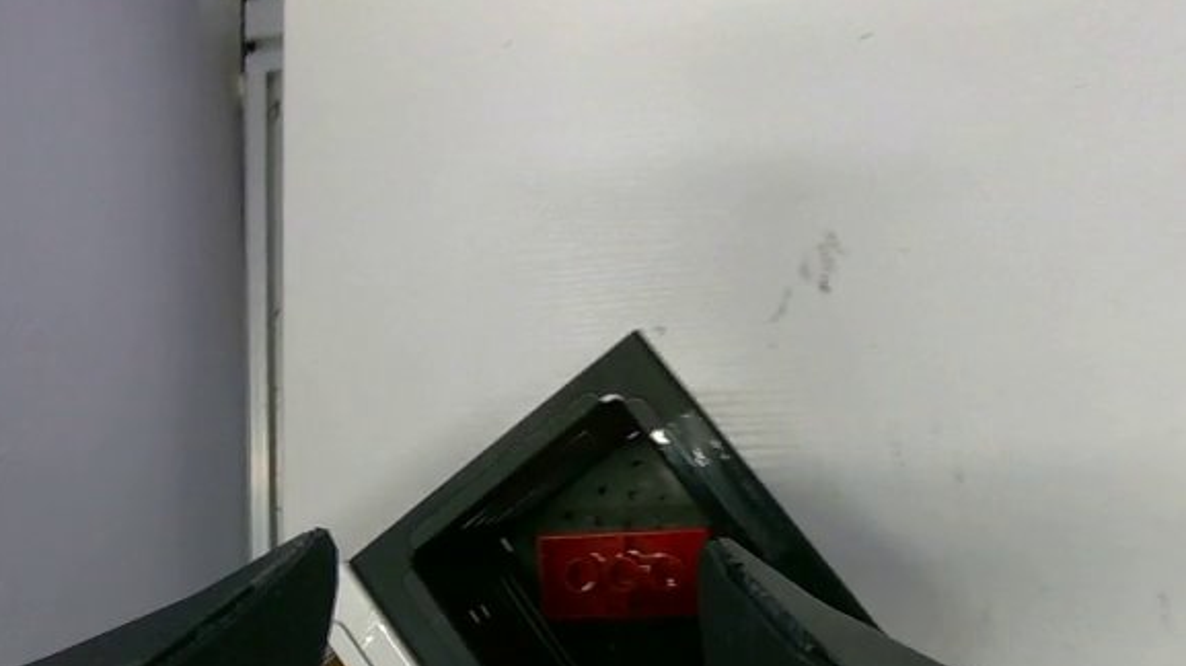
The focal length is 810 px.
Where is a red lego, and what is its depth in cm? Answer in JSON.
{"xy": [601, 574], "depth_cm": 30.4}
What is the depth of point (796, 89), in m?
0.34
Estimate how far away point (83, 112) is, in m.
0.33
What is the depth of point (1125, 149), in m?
0.32
